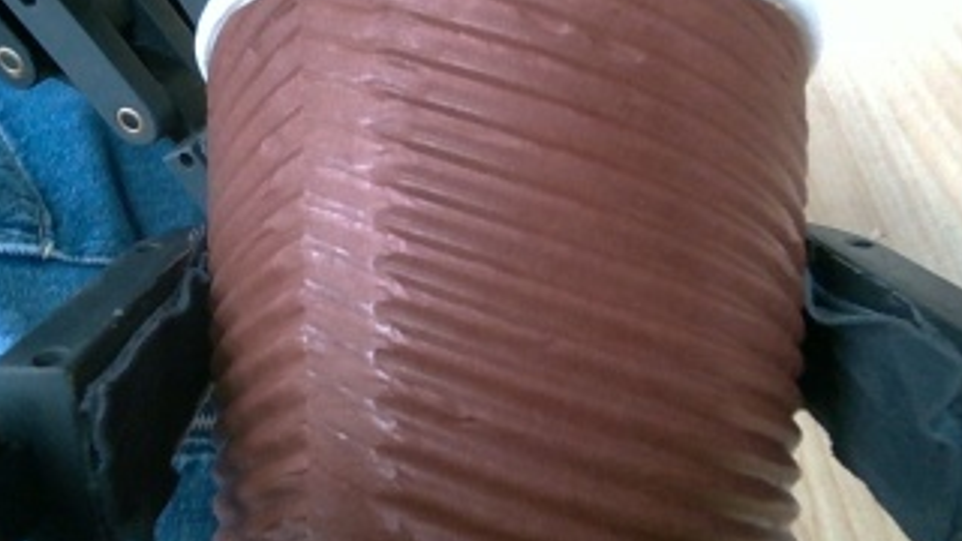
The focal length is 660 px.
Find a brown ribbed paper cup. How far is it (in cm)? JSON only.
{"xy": [506, 235], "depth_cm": 5.8}
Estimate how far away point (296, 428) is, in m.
0.061
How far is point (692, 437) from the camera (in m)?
0.061
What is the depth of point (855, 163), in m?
0.154
